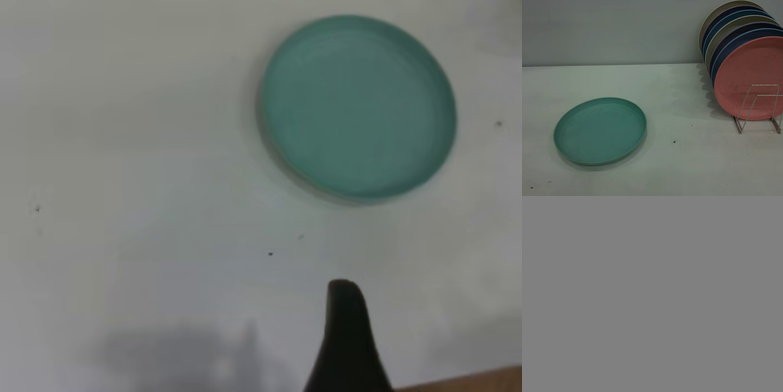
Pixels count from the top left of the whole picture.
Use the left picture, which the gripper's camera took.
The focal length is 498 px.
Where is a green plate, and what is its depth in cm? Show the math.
Location: (357, 107)
Edges: (272, 55), (444, 161)
Size in the image = sqrt((444 - 272)**2 + (161 - 55)**2) = 202 px
Real size ~ 20.3 cm
Distance = focal length * real size / size in the image = 498 * 20.3 / 202 = 50.0 cm
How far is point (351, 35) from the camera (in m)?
0.538
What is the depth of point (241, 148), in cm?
49.2
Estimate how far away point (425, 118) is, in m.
0.528
